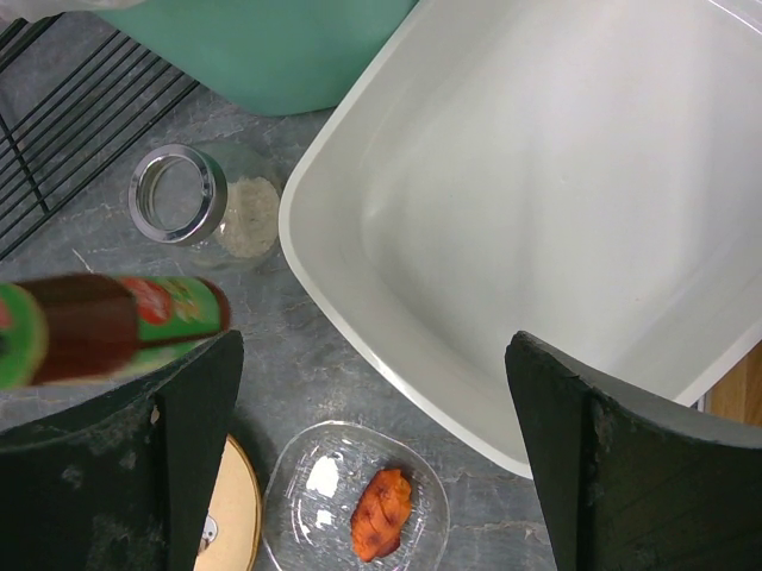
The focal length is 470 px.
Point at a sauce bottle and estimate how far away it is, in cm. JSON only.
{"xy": [80, 326], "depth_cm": 19.3}
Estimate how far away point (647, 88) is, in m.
0.34
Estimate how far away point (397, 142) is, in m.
0.37
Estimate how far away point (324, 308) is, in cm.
30.7
